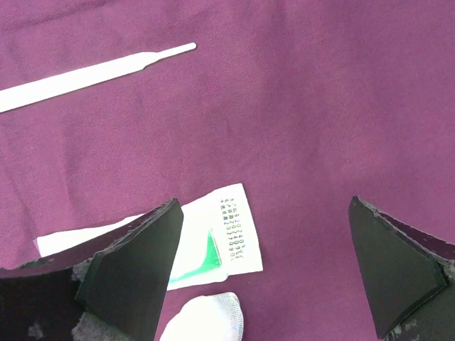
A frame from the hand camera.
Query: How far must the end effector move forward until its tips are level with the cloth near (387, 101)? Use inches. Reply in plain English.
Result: Moving straight along its axis, the tool tip reaches the level of the cloth near (387, 101) after 3.3 in.
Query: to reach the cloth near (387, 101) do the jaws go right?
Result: yes
